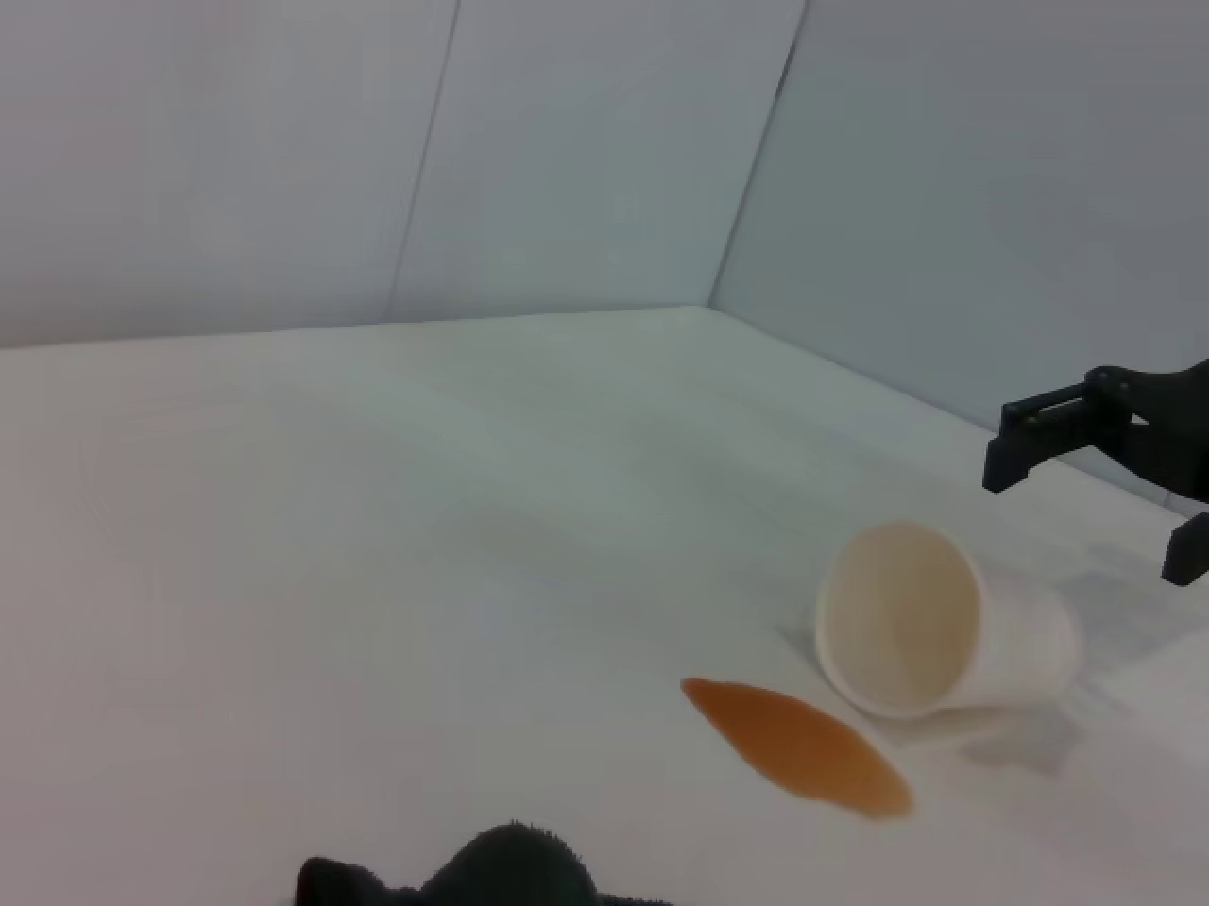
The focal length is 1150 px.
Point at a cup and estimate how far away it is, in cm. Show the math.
Position in the image: (930, 627)
Opposite edges: (902, 718), (984, 559)
Apparent size = √((984 - 902)² + (718 - 559)²) = 179 px
Actual size ≈ 6.7 cm
Distance = focal length · actual size / apparent size = 1150 · 6.7 / 179 = 43.0 cm
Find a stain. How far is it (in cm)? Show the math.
Position in the image: (796, 744)
Opposite edges: (682, 690), (912, 805)
Apparent size = √((912 - 682)² + (805 - 690)²) = 257 px
Actual size ≈ 8.1 cm
Distance = focal length · actual size / apparent size = 1150 · 8.1 / 257 = 36.2 cm
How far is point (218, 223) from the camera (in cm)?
54.5
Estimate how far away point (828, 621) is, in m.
0.47
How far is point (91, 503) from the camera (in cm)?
37.9
